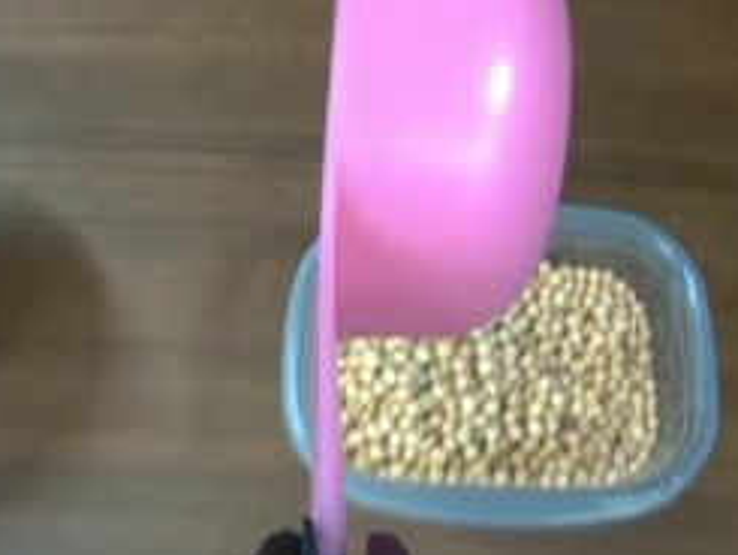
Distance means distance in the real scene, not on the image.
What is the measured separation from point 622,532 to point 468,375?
102 mm

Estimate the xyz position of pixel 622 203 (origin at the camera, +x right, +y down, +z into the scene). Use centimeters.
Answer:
(12.0, -3.6, 46.8)

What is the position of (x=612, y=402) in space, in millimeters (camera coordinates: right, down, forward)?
(98, 50, 402)

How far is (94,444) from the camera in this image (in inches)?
17.17

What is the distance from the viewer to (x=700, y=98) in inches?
19.11

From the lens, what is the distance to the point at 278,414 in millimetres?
439

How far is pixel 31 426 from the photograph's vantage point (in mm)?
439

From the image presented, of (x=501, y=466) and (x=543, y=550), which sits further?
(x=543, y=550)

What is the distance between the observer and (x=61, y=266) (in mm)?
461

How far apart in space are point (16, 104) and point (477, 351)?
0.270 meters

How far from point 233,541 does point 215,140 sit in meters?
0.191

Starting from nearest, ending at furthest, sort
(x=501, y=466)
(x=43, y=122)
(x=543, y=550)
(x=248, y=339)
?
1. (x=501, y=466)
2. (x=543, y=550)
3. (x=248, y=339)
4. (x=43, y=122)

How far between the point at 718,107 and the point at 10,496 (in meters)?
0.380

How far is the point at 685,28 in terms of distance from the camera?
1.634 feet

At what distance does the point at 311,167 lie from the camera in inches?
18.76

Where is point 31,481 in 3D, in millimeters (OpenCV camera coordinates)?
(-149, 89, 431)

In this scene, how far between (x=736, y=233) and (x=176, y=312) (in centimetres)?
26.5

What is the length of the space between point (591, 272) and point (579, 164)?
8.1 centimetres

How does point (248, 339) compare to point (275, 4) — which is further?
point (275, 4)

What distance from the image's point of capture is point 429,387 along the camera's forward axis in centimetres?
38.2

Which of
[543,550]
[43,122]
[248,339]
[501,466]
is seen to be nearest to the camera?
[501,466]

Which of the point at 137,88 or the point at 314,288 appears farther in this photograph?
the point at 137,88

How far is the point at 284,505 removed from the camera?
42.7 centimetres
